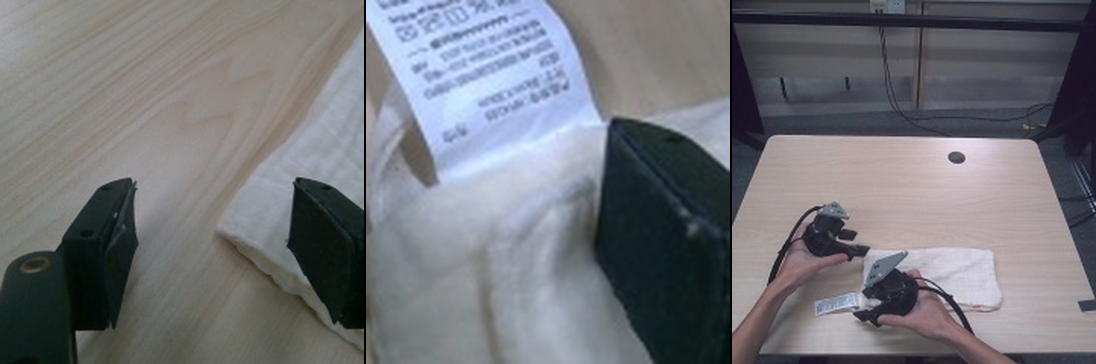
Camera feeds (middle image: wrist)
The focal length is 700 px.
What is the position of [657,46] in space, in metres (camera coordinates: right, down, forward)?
(0.019, -0.025, 0.132)

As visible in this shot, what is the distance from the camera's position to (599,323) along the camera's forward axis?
0.366 ft

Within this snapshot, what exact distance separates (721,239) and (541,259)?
0.149ft

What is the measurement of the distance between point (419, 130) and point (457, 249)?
23mm

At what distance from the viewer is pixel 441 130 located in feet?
0.386

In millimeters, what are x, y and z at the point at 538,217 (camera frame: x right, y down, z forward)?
(-2, 6, 117)

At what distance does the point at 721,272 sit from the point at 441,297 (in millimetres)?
51

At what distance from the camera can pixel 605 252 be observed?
0.370 ft

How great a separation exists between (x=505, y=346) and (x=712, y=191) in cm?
4.4

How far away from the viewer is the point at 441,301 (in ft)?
0.364

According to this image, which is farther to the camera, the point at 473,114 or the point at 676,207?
the point at 473,114

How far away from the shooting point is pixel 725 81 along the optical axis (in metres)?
0.129

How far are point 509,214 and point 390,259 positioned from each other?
21 mm

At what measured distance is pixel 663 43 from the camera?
0.132 m

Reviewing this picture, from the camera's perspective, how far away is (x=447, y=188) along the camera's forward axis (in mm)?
118

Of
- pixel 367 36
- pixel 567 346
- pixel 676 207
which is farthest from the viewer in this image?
pixel 367 36

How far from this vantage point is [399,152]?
4.74 inches

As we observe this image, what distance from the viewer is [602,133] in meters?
0.123

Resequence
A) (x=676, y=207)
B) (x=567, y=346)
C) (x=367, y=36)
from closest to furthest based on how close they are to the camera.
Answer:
(x=676, y=207) → (x=567, y=346) → (x=367, y=36)

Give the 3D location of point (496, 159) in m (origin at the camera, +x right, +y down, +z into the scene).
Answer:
(-0.009, -0.004, 0.120)

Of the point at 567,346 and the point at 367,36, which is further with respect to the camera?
the point at 367,36

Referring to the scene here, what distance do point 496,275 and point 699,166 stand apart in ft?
0.134
